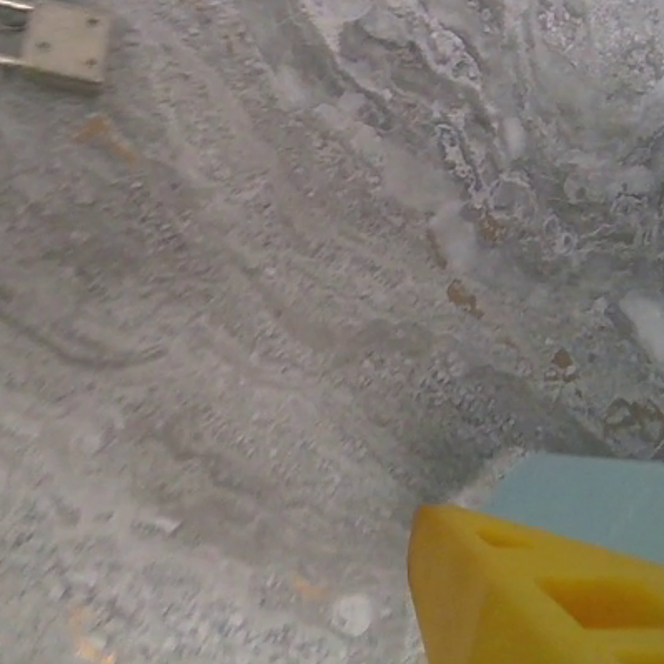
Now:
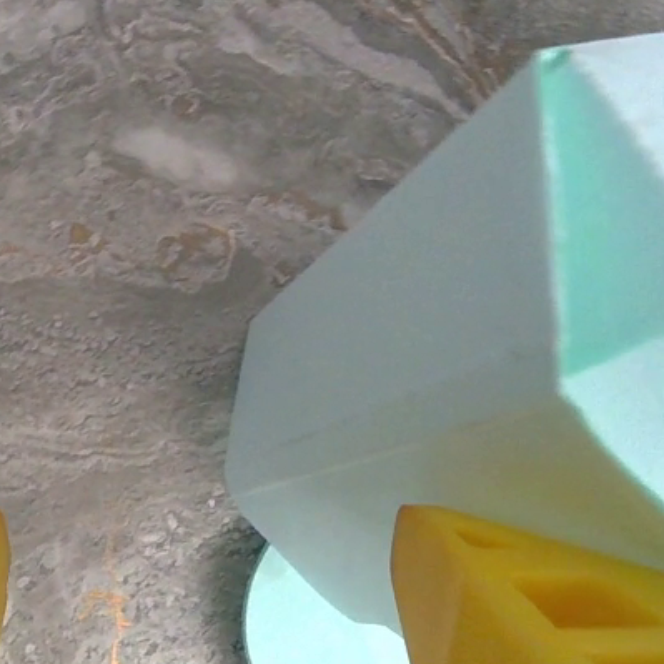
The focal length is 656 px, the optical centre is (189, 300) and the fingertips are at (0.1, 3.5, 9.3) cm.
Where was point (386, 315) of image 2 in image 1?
out of view
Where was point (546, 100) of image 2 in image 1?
out of view
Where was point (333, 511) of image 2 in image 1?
out of view
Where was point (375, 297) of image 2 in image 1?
out of view
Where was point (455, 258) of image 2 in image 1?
out of view
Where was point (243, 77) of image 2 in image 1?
out of view
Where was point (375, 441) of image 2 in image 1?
out of view
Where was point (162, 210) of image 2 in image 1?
[629, 374]
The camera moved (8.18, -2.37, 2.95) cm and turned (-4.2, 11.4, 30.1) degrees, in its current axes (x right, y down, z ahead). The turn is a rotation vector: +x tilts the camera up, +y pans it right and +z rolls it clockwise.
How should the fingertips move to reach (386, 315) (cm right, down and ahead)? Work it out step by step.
In image 1: out of view, so can't triangulate
Depth ≈ 10.5 cm
Right of the camera = (x − centre x) × depth ÷ focal length = (386 − 189) × 10.5 ÷ 656 = 3.2 cm
Down from the camera = (y − centre y) × depth ÷ focal length = (315 − 300) × 10.5 ÷ 656 = 0.2 cm
Offset = (right, down, depth) − fingertips = (3.2, 0.2, 10.5) − (0.1, 3.5, 9.3) = (3.1, -3.3, 1.2) cm
Between the fingers? no
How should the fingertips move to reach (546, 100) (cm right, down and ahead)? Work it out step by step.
In image 1: out of view, so can't triangulate
Depth ≈ 8.2 cm
Right of the camera = (x − centre x) × depth ÷ focal length = (546 − 189) × 8.2 ÷ 656 = 4.5 cm
Down from the camera = (y − centre y) × depth ÷ focal length = (100 − 300) × 8.2 ÷ 656 = -2.5 cm
Offset = (right, down, depth) − fingertips = (4.5, -2.5, 8.2) − (0.1, 3.5, 9.3) = (4.4, -6.0, -1.1) cm
Between the fingers? no
